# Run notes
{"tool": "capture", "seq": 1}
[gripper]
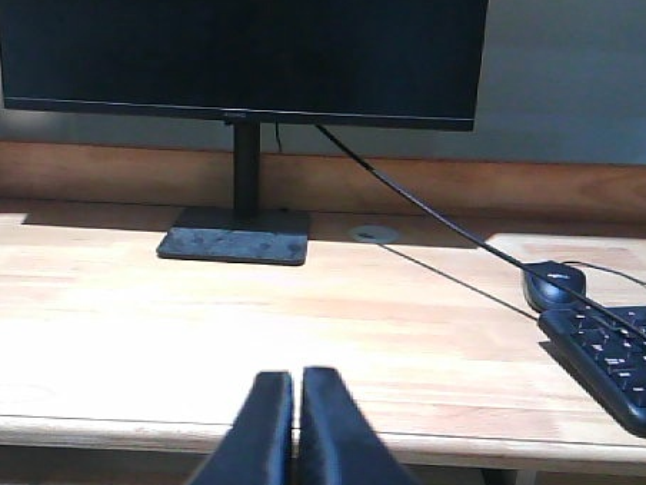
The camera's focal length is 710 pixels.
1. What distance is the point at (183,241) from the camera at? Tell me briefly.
Around 84.6 centimeters.
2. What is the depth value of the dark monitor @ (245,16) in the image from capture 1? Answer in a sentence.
The dark monitor @ (245,16) in the image from capture 1 sits about 80.3 centimeters away.
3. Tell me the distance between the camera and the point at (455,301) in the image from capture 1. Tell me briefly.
Looks like 76.1 centimeters.
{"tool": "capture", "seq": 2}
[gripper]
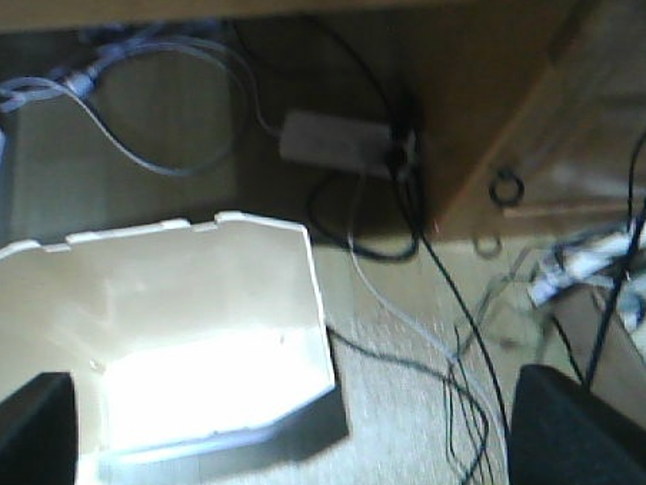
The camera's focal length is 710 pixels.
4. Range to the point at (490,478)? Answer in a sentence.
It's 101.5 centimeters away.
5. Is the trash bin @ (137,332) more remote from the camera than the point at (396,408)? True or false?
false
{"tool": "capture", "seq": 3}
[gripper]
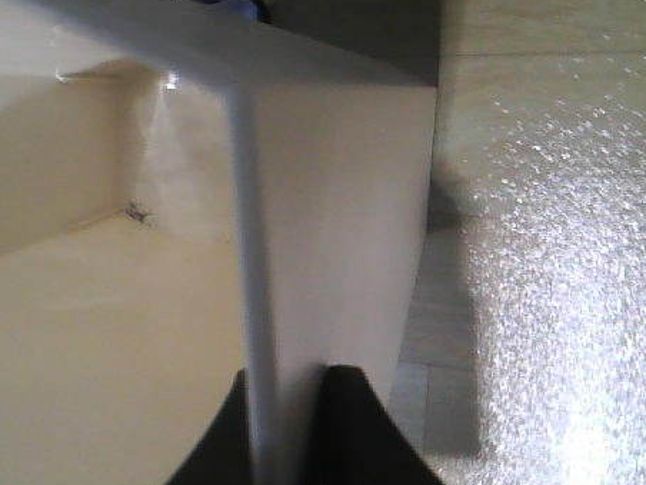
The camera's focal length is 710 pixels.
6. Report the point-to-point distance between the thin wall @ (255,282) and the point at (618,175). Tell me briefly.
Around 54.9 centimeters, point to point.
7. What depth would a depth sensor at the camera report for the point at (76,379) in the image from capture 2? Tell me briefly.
Around 93.9 centimeters.
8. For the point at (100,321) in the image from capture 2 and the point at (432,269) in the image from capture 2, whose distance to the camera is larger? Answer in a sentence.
It's the point at (432,269) in the image from capture 2.
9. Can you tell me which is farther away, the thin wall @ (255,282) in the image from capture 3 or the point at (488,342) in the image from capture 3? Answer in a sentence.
The point at (488,342) in the image from capture 3 is further.
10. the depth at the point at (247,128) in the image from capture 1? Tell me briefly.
About 90.4 centimeters from the camera.
